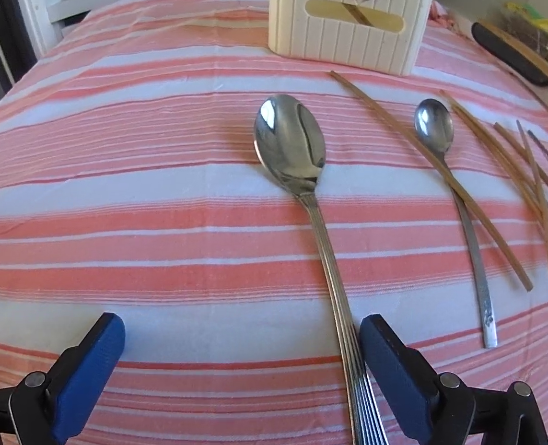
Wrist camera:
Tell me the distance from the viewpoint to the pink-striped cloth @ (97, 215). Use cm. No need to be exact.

14cm

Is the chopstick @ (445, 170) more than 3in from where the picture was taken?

yes

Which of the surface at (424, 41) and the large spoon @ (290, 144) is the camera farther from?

the surface at (424, 41)

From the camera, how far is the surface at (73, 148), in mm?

166mm

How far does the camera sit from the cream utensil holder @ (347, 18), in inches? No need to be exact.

9in

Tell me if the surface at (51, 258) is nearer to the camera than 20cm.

yes

